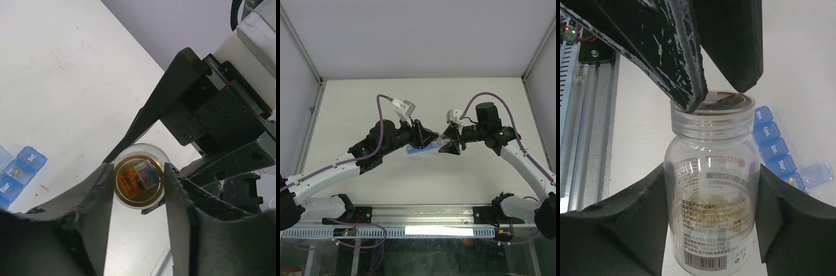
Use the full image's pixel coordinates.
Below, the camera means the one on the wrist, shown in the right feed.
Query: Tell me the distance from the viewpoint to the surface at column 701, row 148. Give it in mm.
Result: 98 millimetres.
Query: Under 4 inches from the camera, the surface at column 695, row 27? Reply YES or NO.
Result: YES.
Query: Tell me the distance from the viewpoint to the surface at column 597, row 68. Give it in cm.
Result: 44.7 centimetres.
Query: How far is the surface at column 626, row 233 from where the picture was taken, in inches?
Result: 2.7 inches.
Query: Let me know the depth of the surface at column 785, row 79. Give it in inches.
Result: 15.4 inches.
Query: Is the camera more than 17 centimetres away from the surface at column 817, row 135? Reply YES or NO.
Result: YES.
